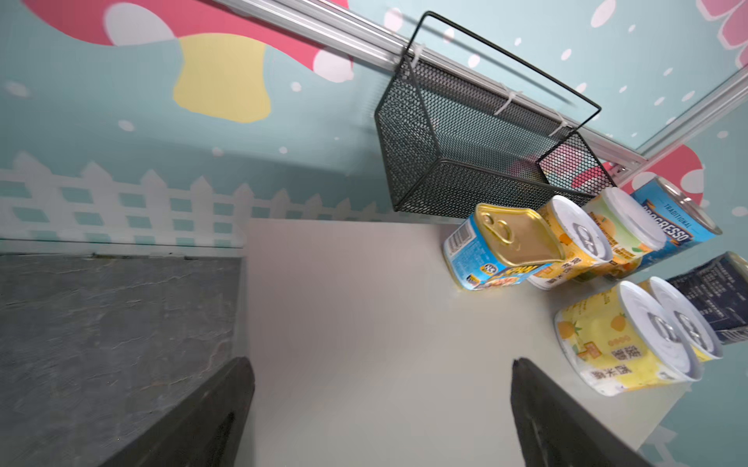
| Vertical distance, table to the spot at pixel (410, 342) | 0.000 m |
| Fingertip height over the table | 0.060 m |
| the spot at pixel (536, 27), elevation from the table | 0.152 m |
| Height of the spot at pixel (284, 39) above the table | 0.023 m |
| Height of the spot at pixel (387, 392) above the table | 0.000 m |
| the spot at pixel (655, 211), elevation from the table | 0.094 m |
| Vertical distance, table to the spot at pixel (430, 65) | 0.073 m |
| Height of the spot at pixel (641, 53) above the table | 0.202 m |
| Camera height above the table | 0.154 m |
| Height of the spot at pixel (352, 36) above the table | 0.063 m |
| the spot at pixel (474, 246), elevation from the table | 0.036 m |
